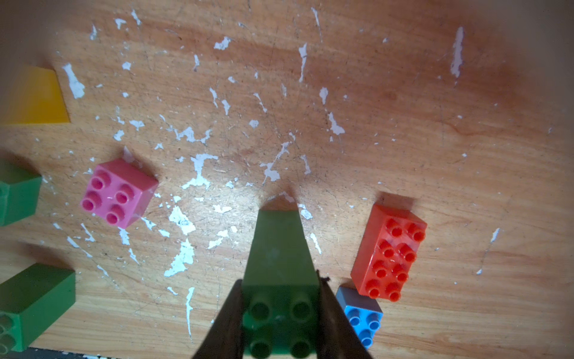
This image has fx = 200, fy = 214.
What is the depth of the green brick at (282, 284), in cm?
8.1
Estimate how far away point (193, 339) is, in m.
0.186
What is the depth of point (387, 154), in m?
0.147
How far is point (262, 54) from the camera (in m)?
0.130
